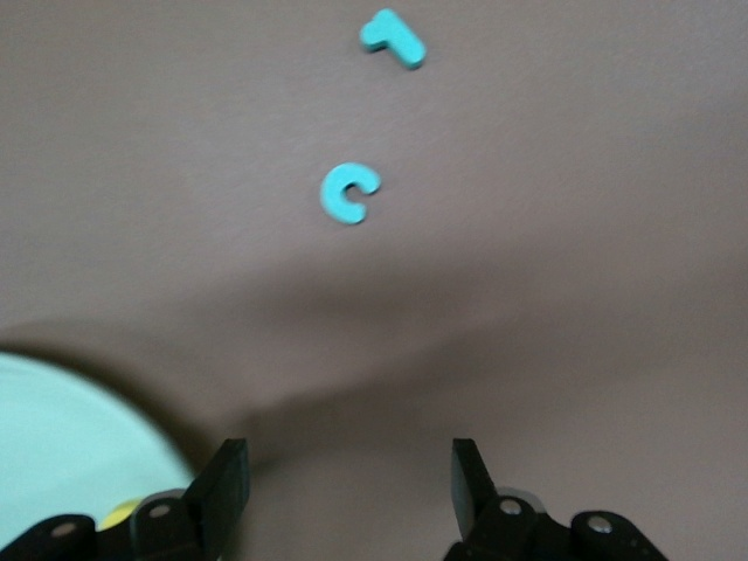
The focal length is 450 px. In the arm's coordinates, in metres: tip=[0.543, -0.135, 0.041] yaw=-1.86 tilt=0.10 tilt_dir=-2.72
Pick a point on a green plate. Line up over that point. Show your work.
Green plate: pixel (59, 434)
Going straight down, the gripper lands at: (348, 400)
Offset right in the image ≈ -0.127 m
Offset up in the image ≈ -0.007 m
Image right, in the arm's axes = (cos(yaw), sin(yaw)) = (cos(-1.86), sin(-1.86)) = (-0.285, -0.958)
Image up, in the arm's axes = (-sin(yaw), cos(yaw)) = (0.958, -0.285)
Move = offset right × image right + offset up × image up = -0.127 × (-0.285, -0.958) + (-0.007) × (0.958, -0.285) = (0.029, 0.124) m
New position = tip + move = (0.543, -0.135) + (0.029, 0.124) = (0.572, -0.011) m
Length of the move = √(0.029² + 0.124²) = 0.127 m
Lined up before the move (within 0.02 m)? 0.127 ≥ 0.02, so no
